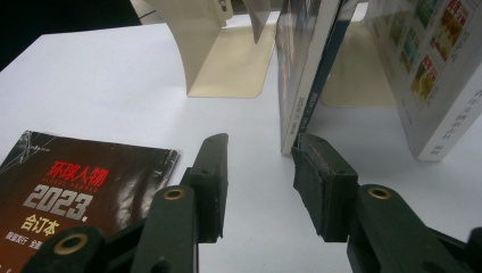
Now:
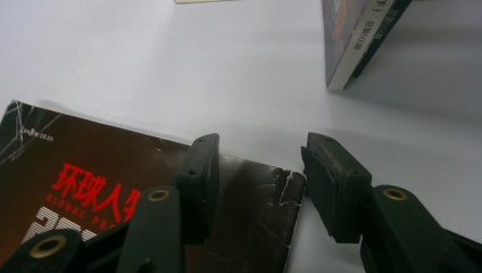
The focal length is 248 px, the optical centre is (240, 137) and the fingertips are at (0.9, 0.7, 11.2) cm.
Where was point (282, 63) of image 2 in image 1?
[255, 137]
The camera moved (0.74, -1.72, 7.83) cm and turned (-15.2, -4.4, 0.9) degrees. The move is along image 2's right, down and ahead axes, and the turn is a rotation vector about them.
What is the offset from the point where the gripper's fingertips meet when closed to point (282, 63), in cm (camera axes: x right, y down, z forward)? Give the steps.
In image 1: (255, 137)
Lens distortion: small
With the camera's turn undone = (255, 137) rotated by (15.2, 4.4, -0.9) degrees = (275, 69)
Shift in x = 275 - 282 = -7 px, too small to triangulate
Estimated depth ≈ 13.3 cm
Right of the camera = (x - centre x) * depth / focal length = (282 - 240) * 13.3 / 248 = 2.3 cm
Down from the camera = (y - centre y) * depth / focal length = (63 - 137) * 13.3 / 248 = -4.0 cm
From the fingertips = (right, down, depth) - fingertips = (2.3, -4.0, 13.3) - (0.9, 0.7, 11.2) = (1.4, -4.7, 2.1) cm
Between the fingers? no
